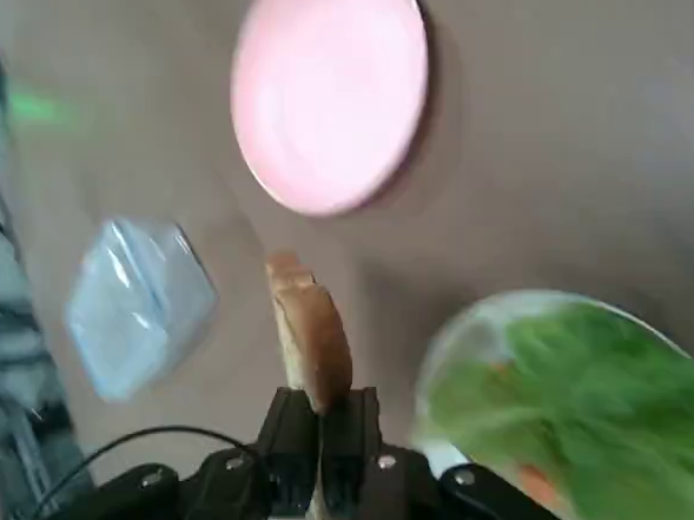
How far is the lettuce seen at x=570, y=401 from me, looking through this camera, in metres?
0.246 m
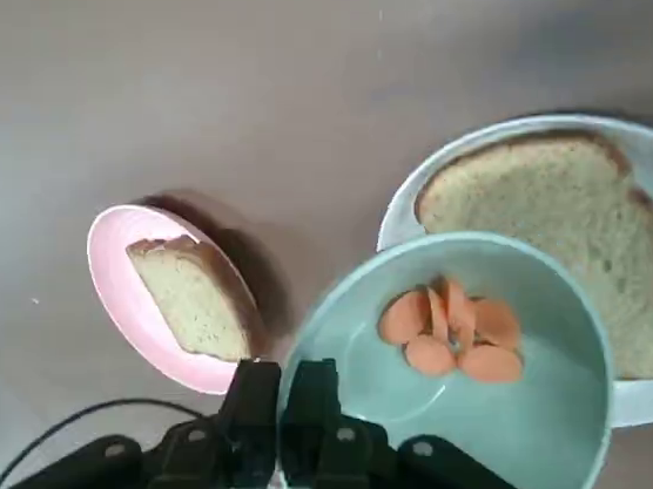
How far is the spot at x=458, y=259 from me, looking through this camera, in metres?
0.161 m
